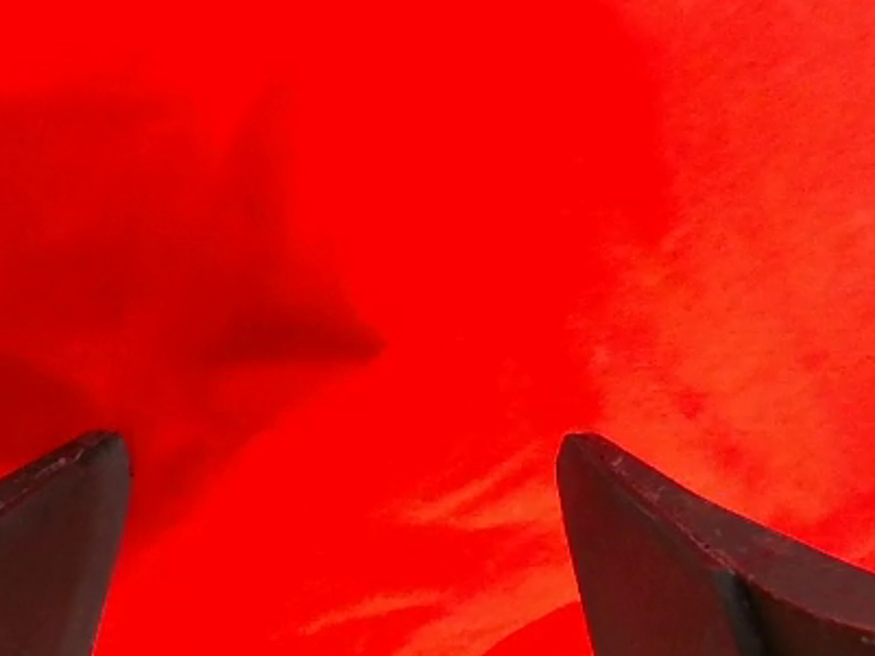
(1) What's the distance between the gripper's fingertips and the red cloth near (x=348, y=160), in metres? Tell me briefly.
Solution: approx 0.049 metres
